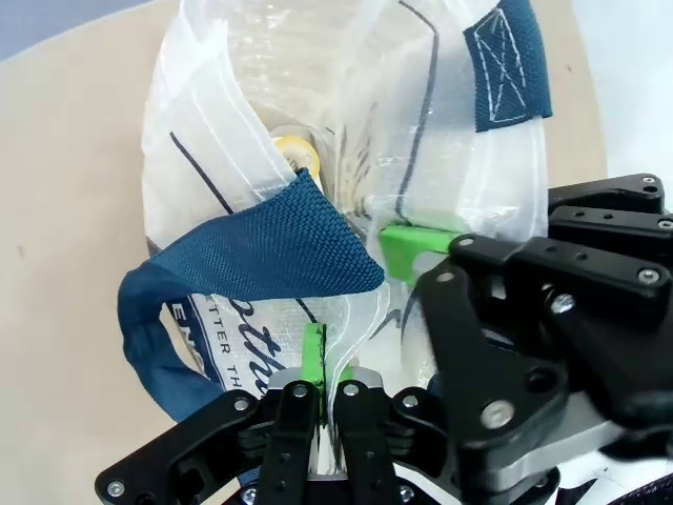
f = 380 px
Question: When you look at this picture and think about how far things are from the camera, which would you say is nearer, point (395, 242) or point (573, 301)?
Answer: point (573, 301)

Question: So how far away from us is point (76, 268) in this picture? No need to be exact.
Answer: 303 millimetres

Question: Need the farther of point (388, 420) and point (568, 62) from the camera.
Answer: point (568, 62)

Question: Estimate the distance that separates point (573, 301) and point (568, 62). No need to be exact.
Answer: 593 millimetres

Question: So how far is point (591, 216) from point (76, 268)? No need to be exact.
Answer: 383 millimetres

